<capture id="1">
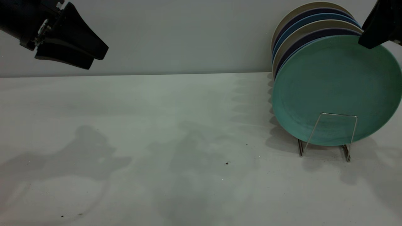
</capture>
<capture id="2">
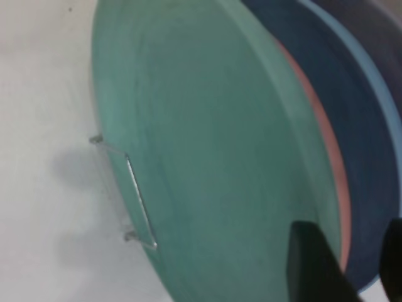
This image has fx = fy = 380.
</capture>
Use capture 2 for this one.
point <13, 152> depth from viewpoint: 0.30 m
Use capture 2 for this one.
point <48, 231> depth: 0.31 m
